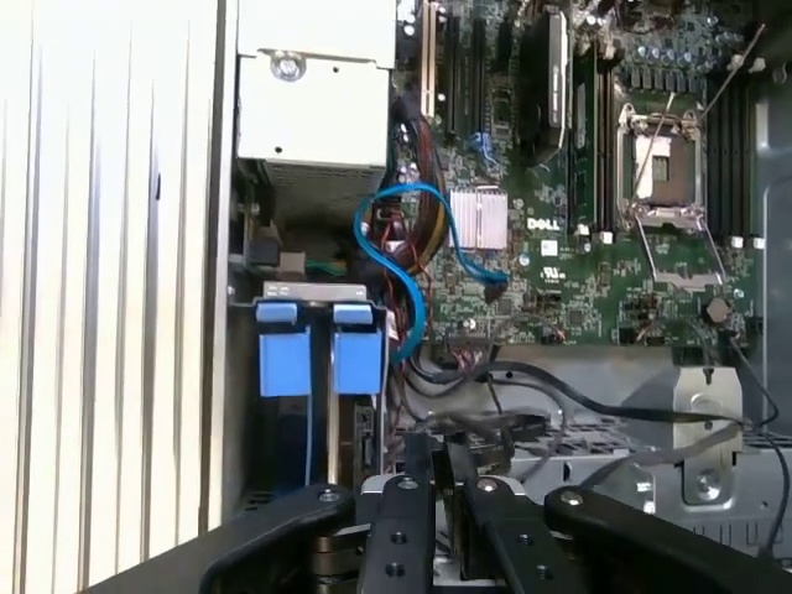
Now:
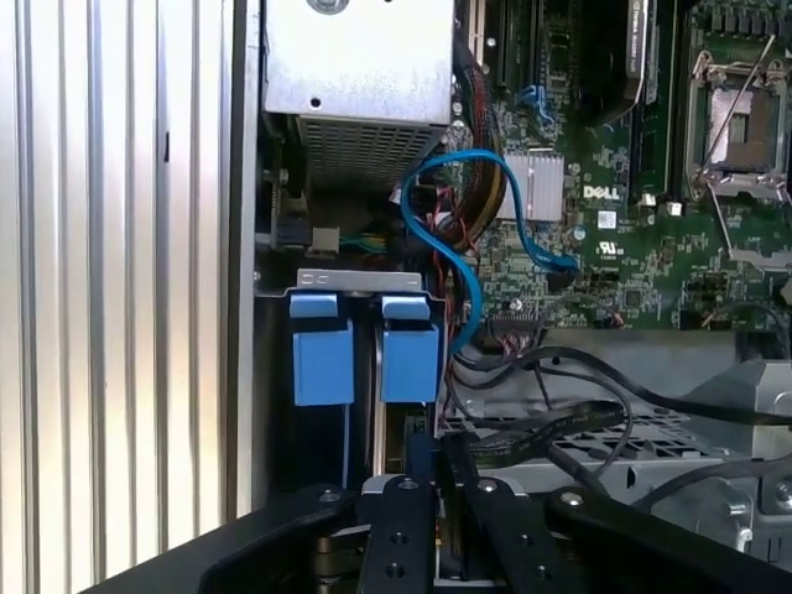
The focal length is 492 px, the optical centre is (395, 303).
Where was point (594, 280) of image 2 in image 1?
[540, 301]
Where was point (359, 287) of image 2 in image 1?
[315, 298]
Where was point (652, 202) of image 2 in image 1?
[586, 231]
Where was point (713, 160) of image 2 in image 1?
[640, 195]
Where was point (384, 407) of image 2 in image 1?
[337, 398]
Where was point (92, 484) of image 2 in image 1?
[80, 492]
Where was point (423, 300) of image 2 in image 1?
[368, 307]
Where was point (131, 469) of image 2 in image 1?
[117, 478]
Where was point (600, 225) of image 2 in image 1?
[543, 253]
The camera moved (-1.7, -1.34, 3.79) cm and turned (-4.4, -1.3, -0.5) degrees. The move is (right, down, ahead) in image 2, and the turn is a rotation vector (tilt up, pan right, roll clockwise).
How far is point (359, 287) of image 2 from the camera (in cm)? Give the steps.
Match in image 1: (315, 298)
Lens distortion: small
Corrected for the turn = (315, 298) rotated by (4.4, 1.3, 0.5) degrees = (326, 260)
Shift in x = 326 - 359 = -33 px
Pixels from centre = 326 - 395 = -69 px
Depth = (focal length * move right - pixels from centre * move ahead) / shift = (492 * (-1.7) - (-69) * 3.79) / (-33) = (-836.4 - (-261.51)) / (-33) = -574.89 / (-33) = 17.4 cm
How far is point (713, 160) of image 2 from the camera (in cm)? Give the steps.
Match in image 1: (640, 195)
Lens distortion: small
Corrected for the turn = (640, 195) rotated by (4.4, 1.3, 0.5) degrees = (660, 155)
Shift in x = 660 - 713 = -53 px
Pixels from centre = 660 - 395 = 265 px
Depth = (focal length * move right - pixels from centre * move ahead) / shift = (492 * (-1.7) - 265 * 3.79) / (-53) = (-836.4 - 1004.35) / (-53) = -1840.75 / (-53) = 34.7 cm
